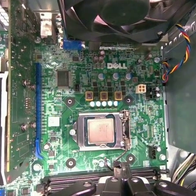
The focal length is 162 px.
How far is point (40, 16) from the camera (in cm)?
17.4
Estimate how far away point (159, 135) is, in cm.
21.7
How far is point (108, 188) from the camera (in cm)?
9.0
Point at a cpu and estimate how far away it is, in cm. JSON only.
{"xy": [101, 131], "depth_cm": 19.9}
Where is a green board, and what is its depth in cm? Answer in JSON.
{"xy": [144, 122], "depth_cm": 21.5}
